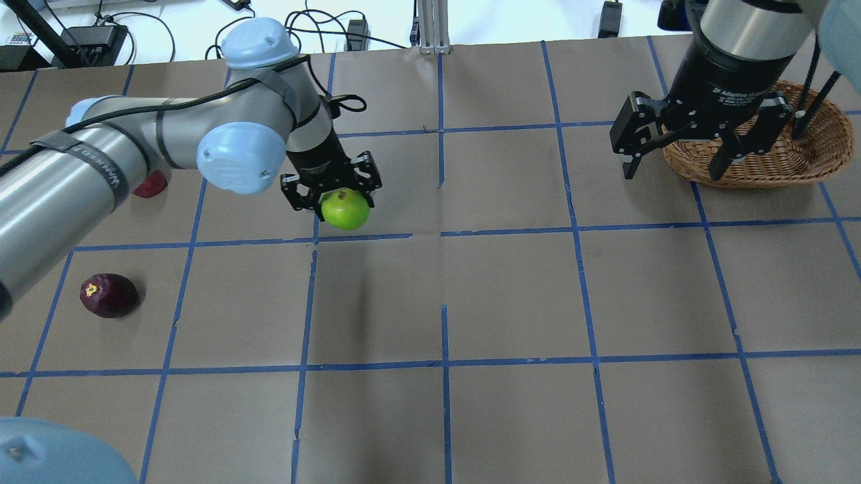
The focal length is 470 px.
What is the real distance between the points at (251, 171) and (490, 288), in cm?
49.0
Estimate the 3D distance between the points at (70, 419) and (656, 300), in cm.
100.8
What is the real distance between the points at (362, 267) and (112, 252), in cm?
48.8
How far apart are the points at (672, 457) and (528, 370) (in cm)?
24.5
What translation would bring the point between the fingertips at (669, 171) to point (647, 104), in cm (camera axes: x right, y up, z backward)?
-6.2, 5.1, 8.3
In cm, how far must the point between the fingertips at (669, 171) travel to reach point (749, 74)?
16.2
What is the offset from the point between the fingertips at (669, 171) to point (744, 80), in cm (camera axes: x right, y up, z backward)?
-1.9, 4.9, 15.4
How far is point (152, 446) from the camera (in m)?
0.752
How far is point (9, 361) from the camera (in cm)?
82.8
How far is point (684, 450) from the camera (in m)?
0.715
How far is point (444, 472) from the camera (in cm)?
71.7
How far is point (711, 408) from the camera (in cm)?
73.8
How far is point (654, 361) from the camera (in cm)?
76.8
